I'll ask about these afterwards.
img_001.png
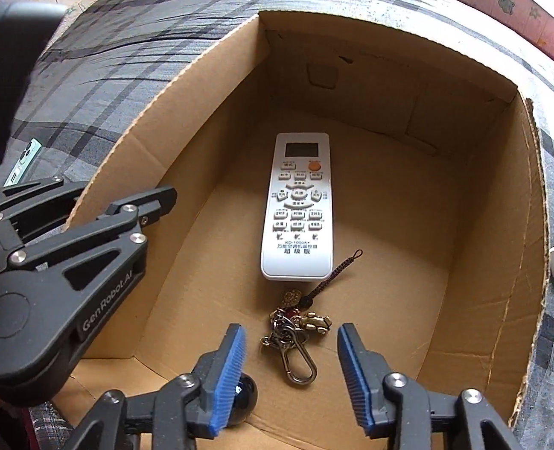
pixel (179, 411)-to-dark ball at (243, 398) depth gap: 3.0 inches
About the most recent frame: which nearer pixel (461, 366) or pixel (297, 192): Pixel (461, 366)
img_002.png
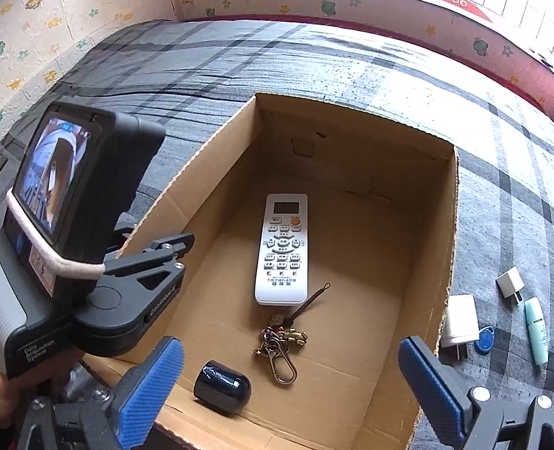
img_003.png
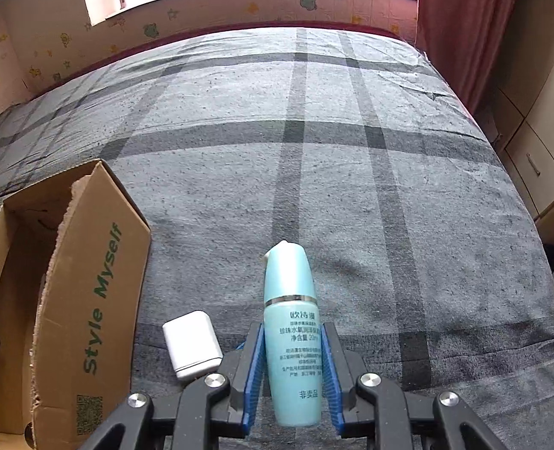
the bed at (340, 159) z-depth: 12.7 inches
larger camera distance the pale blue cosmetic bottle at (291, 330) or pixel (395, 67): Pixel (395, 67)
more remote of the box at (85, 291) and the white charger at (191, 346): The white charger
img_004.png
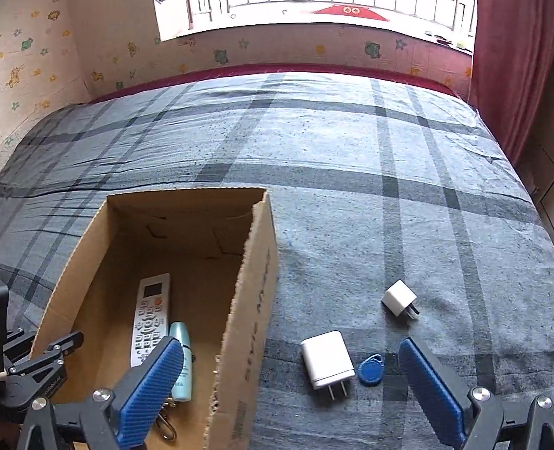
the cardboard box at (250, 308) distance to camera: 7.7 inches
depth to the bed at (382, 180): 16.4 inches
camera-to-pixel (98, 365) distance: 9.6 inches
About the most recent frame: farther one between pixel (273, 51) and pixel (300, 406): Pixel (273, 51)
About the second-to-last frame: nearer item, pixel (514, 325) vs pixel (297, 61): Pixel (514, 325)
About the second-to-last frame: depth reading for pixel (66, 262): 5.4 inches
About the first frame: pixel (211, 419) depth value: 2.3 inches
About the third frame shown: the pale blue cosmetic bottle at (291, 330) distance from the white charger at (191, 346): 4.8 inches
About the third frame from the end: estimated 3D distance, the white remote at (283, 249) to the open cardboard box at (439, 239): 5.6 inches
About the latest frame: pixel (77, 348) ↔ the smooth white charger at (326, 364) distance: 11.1 inches
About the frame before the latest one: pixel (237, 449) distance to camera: 6.0 inches
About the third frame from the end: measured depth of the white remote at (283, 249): 10.0 inches
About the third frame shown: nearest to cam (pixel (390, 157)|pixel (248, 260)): Pixel (248, 260)
